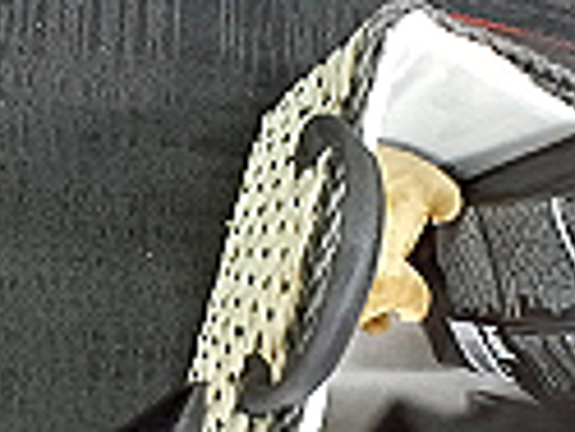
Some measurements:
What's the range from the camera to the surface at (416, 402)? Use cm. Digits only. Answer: 37.5
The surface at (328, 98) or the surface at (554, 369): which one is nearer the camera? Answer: surface at (328, 98)
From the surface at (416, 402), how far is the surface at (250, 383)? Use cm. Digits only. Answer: 24.2
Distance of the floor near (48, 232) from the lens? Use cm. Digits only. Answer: 29.6
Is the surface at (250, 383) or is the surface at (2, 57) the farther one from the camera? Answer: surface at (2, 57)
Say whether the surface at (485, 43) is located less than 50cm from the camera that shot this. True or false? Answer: True.
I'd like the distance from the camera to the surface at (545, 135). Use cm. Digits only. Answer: 26.6
